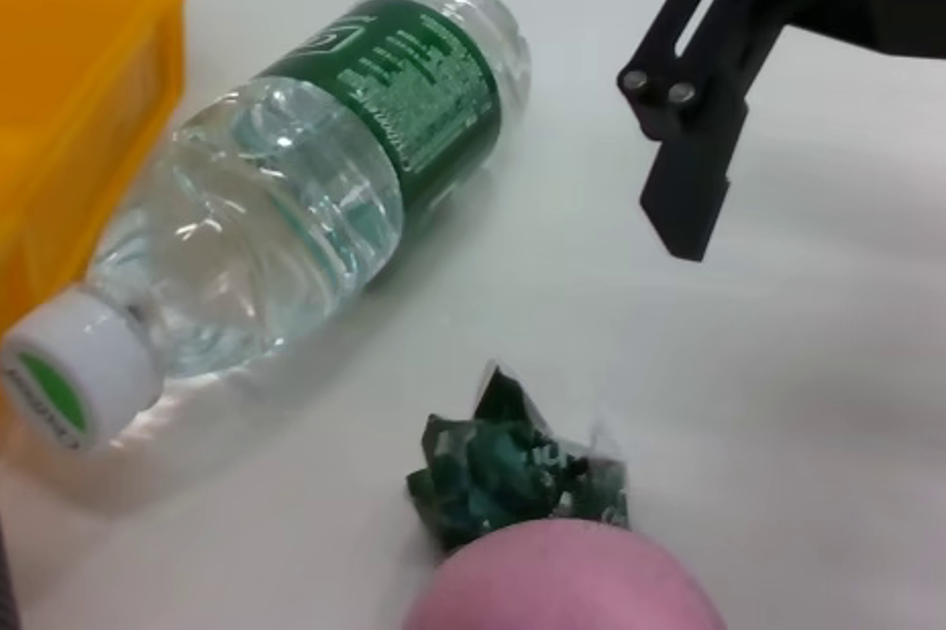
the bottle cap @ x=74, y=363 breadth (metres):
0.031
